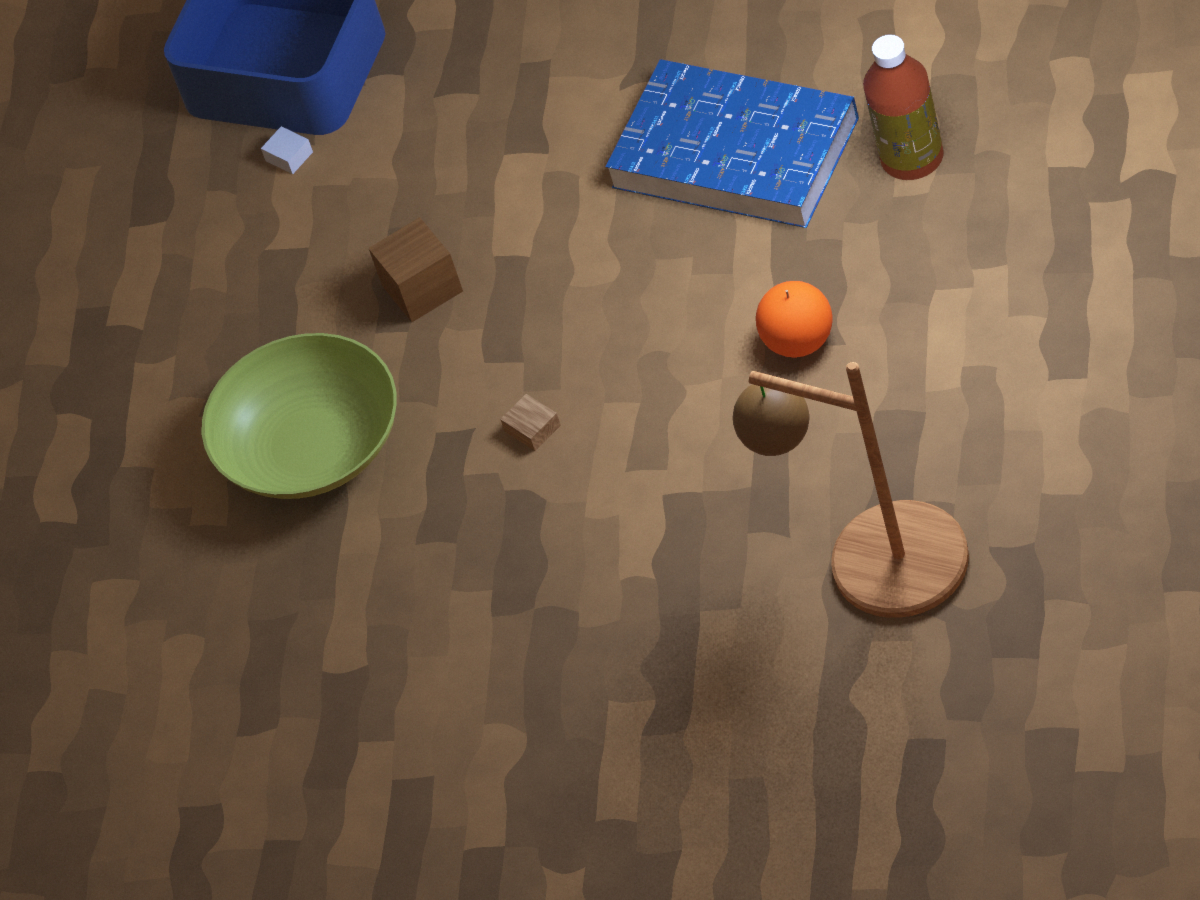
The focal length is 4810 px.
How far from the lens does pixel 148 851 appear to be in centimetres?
440.2

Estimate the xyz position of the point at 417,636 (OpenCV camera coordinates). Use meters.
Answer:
(-0.170, 0.174, 4.488)

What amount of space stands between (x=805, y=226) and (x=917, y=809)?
2.252 ft

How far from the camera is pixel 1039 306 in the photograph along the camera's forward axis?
457.7 cm

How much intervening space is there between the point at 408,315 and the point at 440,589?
329 millimetres

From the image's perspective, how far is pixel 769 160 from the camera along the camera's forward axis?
4.705 m

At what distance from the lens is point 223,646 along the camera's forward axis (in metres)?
4.524

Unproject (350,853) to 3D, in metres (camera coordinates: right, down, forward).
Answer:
(-0.226, 0.365, 4.358)

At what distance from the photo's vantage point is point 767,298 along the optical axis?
4.567 m

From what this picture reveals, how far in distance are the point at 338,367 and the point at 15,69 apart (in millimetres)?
593

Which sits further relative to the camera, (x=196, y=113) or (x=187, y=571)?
(x=196, y=113)

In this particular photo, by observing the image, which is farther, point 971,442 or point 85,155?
point 85,155

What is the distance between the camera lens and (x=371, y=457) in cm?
456.4

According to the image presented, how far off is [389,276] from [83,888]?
69.3 cm

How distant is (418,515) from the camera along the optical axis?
15.000 feet

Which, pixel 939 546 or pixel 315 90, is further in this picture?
pixel 315 90

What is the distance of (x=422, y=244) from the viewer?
184.75 inches
